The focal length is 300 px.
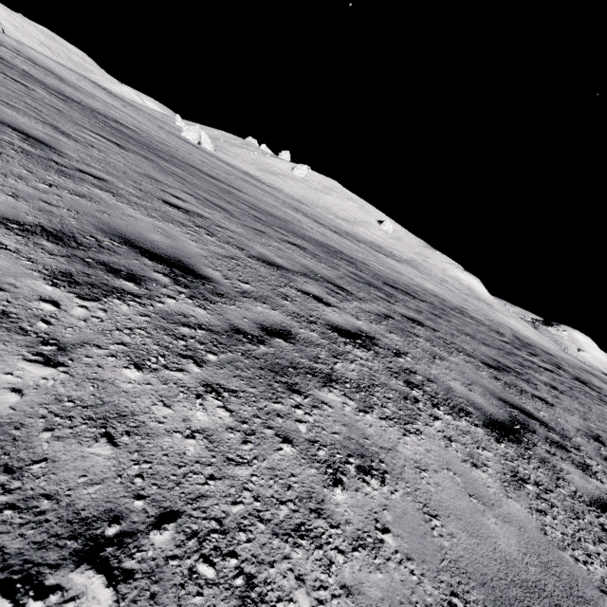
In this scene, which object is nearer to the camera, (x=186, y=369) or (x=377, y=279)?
(x=186, y=369)

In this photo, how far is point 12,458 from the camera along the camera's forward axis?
992 mm

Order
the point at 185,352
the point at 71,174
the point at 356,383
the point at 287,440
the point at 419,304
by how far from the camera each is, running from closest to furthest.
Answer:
the point at 287,440, the point at 185,352, the point at 356,383, the point at 71,174, the point at 419,304

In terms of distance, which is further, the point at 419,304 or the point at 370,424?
the point at 419,304

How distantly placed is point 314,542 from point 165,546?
593mm

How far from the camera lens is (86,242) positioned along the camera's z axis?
8.57ft

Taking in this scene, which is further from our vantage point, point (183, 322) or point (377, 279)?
point (377, 279)

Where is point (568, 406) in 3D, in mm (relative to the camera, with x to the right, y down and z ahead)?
(6677, 2592, 7645)

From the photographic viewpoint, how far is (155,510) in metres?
1.06

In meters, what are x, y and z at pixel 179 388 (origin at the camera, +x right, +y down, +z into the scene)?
(-0.67, 0.46, 1.64)

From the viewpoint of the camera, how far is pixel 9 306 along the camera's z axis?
5.09 feet

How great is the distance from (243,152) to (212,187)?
6570cm

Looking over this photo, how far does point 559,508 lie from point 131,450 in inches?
134

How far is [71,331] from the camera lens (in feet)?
5.29

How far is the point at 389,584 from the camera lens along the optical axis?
1252 mm

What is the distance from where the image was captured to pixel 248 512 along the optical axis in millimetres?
1225

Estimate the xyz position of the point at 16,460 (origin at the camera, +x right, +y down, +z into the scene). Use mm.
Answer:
(-938, 513, 992)

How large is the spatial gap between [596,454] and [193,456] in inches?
252

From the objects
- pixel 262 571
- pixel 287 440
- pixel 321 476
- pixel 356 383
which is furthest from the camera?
pixel 356 383

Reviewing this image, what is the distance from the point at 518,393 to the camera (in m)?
6.05

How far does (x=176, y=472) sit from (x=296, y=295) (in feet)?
10.9

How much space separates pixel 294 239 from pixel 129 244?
768cm

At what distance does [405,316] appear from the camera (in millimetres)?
7586
